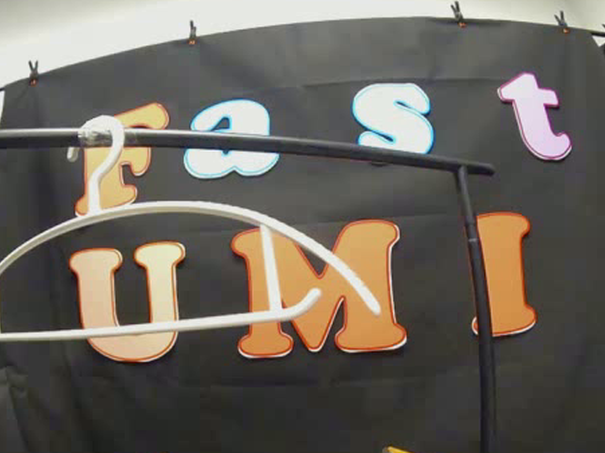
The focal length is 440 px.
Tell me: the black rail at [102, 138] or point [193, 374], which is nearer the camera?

Should be the black rail at [102, 138].

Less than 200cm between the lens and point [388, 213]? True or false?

true

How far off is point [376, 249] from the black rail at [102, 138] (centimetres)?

Roughly 66.8cm.

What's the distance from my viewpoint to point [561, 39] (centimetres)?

Point [561, 39] sits about 104.0cm away.

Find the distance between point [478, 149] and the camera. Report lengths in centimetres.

About 96.4cm from the camera.

